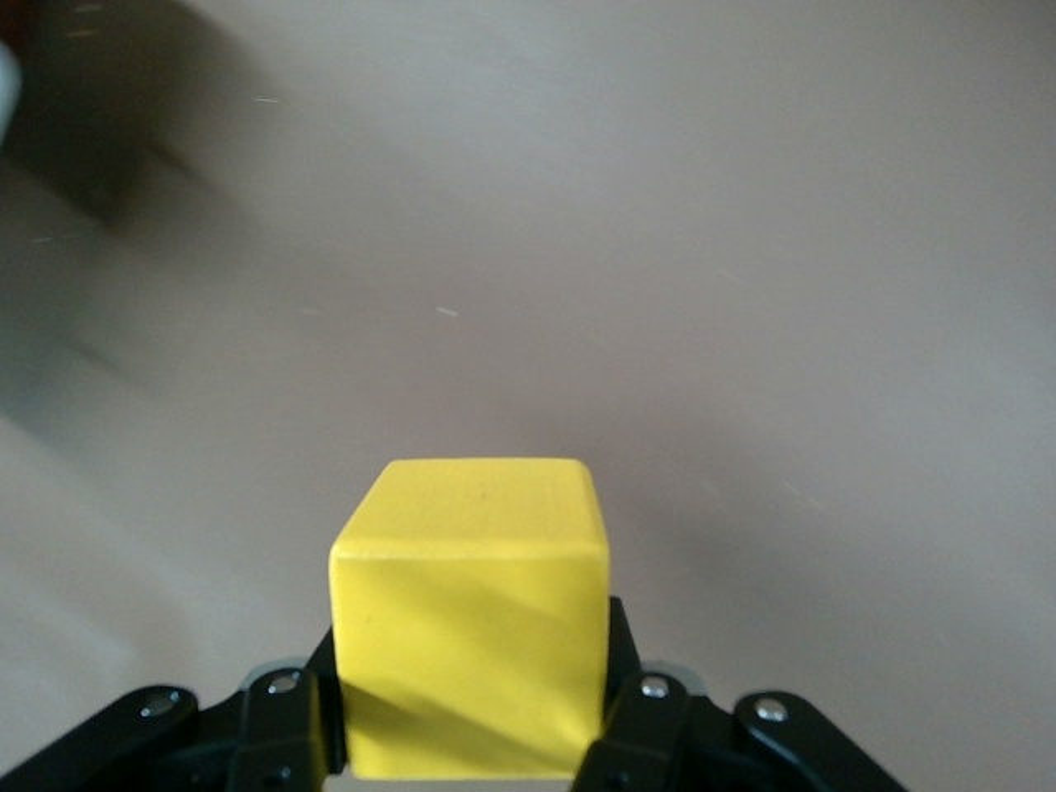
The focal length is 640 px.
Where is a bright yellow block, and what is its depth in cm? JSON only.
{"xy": [471, 561], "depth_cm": 11.3}
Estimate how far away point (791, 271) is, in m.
0.407
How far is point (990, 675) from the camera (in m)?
0.448
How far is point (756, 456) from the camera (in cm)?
43.8
